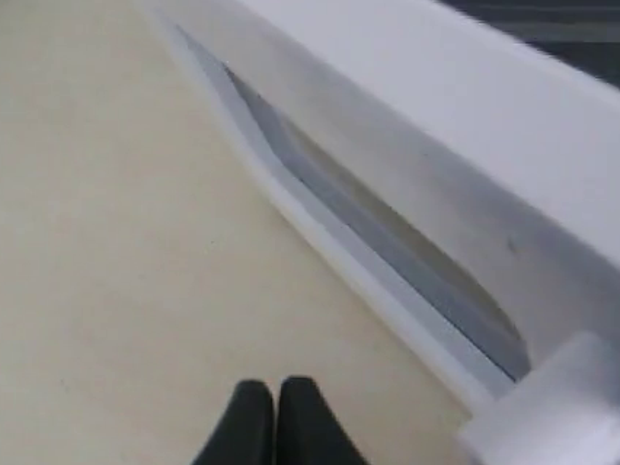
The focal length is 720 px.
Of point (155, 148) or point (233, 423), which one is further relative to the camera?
point (155, 148)

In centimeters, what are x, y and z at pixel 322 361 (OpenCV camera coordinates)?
(0.7, 7.6, 42.1)

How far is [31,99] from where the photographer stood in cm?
74.6

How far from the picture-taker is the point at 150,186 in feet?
1.905

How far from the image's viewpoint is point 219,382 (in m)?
0.440

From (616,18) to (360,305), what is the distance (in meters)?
0.204

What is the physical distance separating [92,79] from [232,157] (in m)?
0.243

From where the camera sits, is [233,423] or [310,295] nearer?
[233,423]

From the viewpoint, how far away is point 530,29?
0.348 metres

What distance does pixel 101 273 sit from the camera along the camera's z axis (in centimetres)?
54.0

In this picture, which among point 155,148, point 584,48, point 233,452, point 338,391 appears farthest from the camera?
point 155,148

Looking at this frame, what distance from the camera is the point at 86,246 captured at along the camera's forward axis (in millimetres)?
567

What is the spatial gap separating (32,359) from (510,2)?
15.50 inches

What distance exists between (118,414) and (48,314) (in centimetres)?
12.4

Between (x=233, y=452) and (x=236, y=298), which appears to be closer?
(x=233, y=452)

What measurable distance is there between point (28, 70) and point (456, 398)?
0.625 meters

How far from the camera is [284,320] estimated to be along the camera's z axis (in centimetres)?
44.9

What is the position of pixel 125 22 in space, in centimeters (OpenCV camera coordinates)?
(-19.7, -22.4, 76.3)

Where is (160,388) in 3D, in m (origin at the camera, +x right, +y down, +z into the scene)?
(-0.095, 0.100, 0.454)

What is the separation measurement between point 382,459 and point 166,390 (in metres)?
0.152

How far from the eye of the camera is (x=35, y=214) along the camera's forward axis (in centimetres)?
62.0

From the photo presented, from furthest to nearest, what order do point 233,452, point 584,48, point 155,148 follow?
point 155,148
point 584,48
point 233,452

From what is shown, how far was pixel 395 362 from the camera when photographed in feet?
1.320
